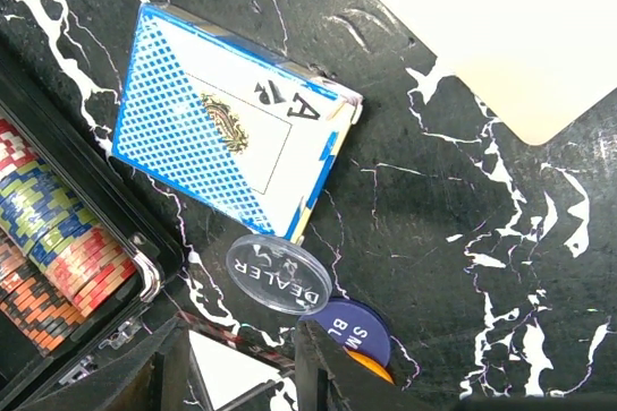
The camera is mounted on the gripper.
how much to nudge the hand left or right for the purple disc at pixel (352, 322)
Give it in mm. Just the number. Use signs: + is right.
+50
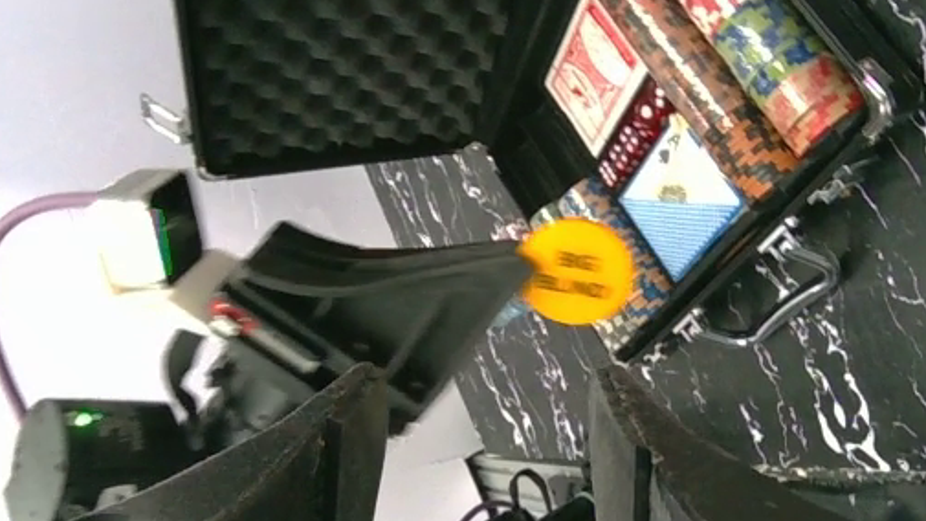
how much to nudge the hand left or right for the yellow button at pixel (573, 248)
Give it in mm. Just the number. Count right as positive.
+30
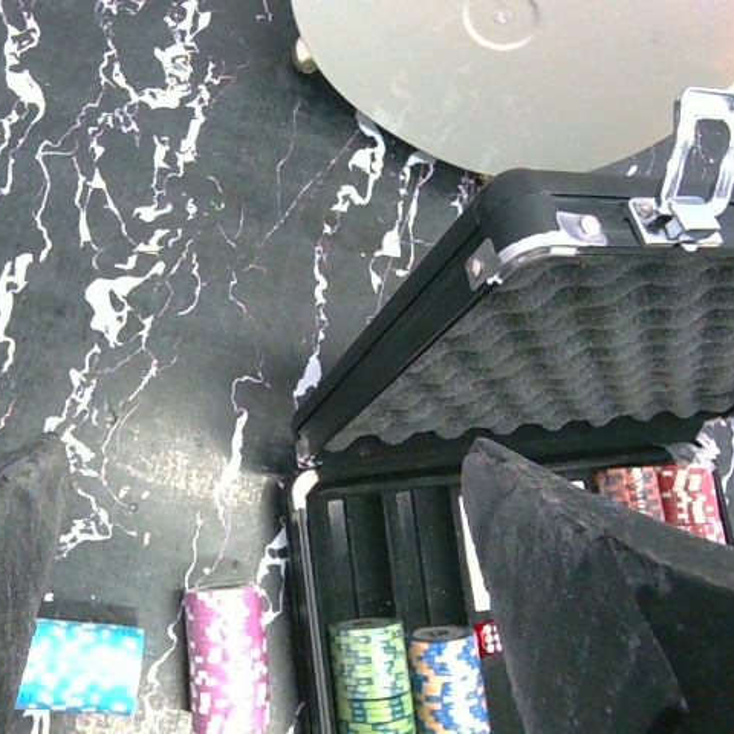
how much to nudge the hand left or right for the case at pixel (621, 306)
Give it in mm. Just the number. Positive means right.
+135
